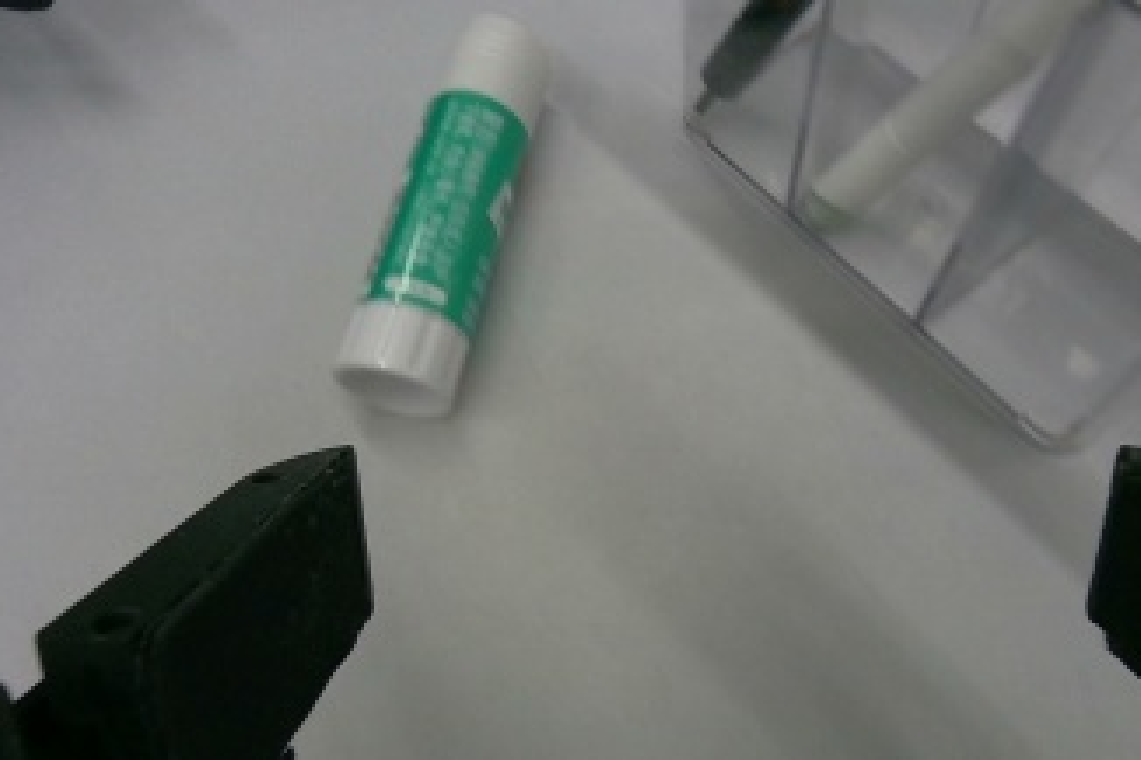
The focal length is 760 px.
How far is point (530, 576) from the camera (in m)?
0.15
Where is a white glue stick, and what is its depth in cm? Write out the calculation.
Location: (414, 327)
Edge pixels: (401, 199), (501, 232)
Span in pixels = √((501 − 401)² + (232 − 199)²) = 105 px
Physical span ≈ 2.2 cm
Distance = focal length × physical span / span in pixels = 760 × 2.2 / 105 = 15.9 cm
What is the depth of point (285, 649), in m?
0.07
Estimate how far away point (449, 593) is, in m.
0.15
